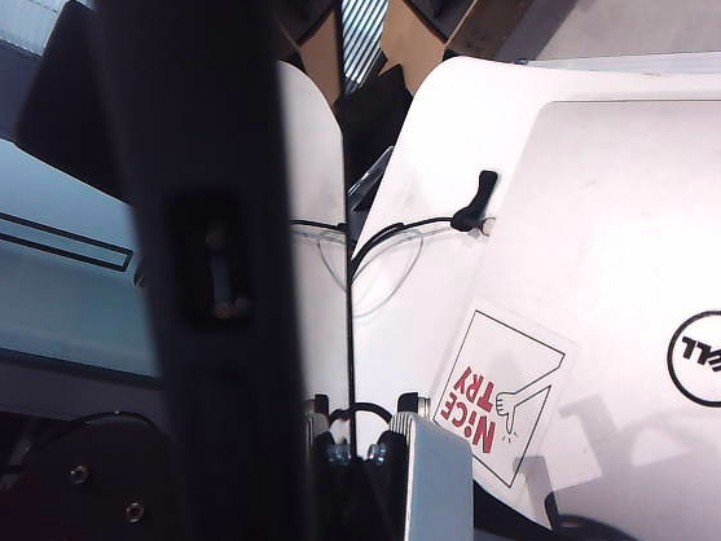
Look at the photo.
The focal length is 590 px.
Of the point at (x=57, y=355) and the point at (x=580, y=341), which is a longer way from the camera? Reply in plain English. The point at (x=57, y=355), it's more distant.
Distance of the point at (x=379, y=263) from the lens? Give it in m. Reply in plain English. Maybe 0.52 meters.
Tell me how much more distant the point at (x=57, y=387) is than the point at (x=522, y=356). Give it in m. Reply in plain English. Something like 2.71 meters.
